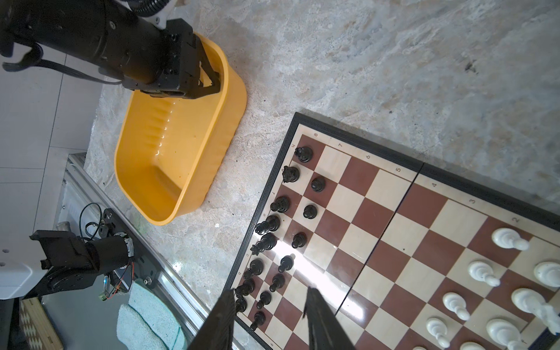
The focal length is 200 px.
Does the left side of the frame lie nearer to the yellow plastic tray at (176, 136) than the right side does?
yes

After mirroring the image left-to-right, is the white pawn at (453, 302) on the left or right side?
left

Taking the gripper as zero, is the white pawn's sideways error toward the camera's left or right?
right

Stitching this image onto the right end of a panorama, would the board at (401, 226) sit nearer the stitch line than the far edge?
no

